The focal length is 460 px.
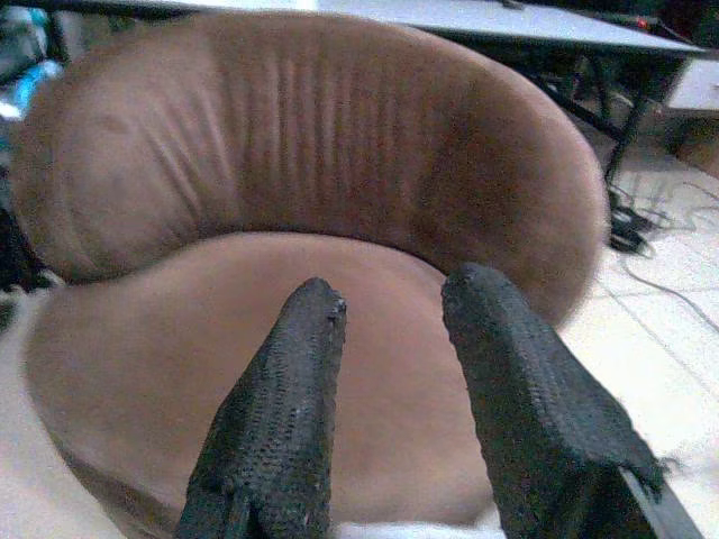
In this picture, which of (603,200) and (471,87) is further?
(471,87)

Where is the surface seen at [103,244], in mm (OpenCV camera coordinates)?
(-381, -37, 672)

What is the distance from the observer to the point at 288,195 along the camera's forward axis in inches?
33.03

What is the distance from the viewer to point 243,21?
2.598ft

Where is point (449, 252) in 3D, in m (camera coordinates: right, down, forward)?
(0.151, -0.030, 0.801)

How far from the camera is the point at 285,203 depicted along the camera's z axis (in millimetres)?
846

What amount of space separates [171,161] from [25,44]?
82.8 cm

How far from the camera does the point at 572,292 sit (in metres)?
0.65

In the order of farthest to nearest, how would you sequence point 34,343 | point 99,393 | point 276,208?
1. point 276,208
2. point 34,343
3. point 99,393

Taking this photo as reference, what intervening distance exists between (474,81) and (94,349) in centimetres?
70.0

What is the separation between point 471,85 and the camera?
76.6cm

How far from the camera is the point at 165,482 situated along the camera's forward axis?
49.2 centimetres

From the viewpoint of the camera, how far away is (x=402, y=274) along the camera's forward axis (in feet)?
2.60

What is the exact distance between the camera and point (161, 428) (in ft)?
1.68

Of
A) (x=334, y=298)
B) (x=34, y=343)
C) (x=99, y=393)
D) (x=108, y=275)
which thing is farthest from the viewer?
(x=108, y=275)

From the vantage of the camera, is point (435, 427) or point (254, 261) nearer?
point (435, 427)

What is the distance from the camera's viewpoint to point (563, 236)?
2.088 feet

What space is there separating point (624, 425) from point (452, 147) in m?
0.75

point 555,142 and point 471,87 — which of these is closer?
point 555,142

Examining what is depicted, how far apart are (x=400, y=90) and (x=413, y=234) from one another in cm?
25.3

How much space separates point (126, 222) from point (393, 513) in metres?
0.55

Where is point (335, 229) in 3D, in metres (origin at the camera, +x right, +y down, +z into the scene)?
(-0.053, -0.075, 0.872)

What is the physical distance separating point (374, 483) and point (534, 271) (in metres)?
0.36
